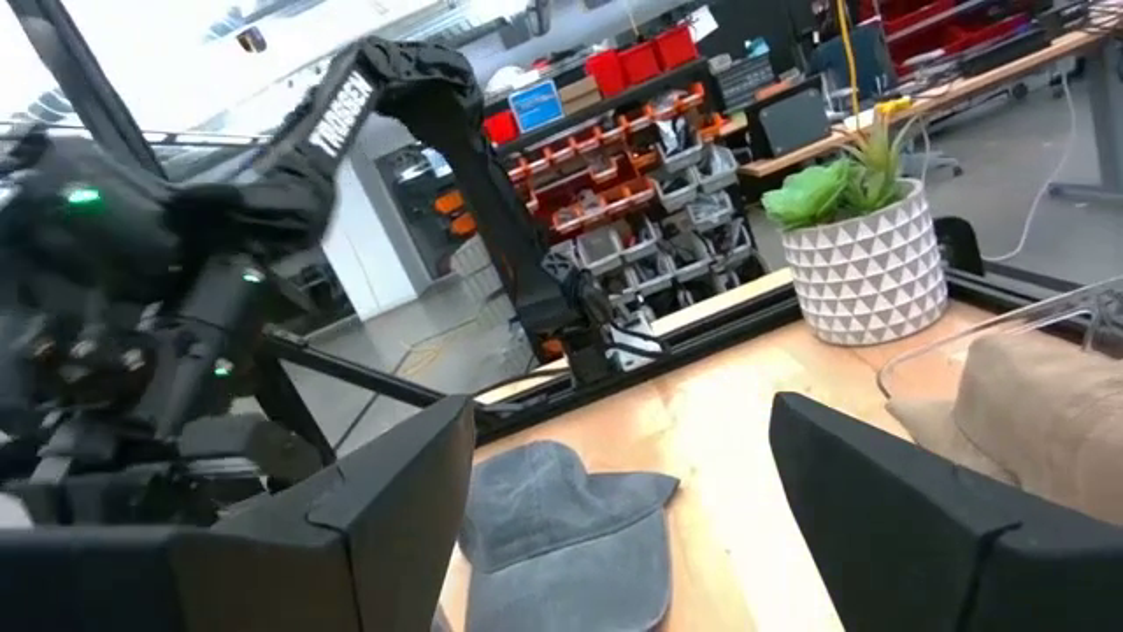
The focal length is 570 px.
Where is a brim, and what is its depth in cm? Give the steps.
Pixel: (590, 587)
Opposite edges: (502, 569), (669, 569)
Apparent span = 669 - 502 = 167 px
Physical span ~ 11.1 cm
Depth = focal length * physical span / apparent span = 570 * 11.1 / 167 = 37.9 cm
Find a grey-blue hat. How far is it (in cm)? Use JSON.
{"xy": [564, 532], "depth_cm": 38.9}
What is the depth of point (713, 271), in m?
2.21
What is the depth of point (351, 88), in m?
0.44
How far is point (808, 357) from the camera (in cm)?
55.2
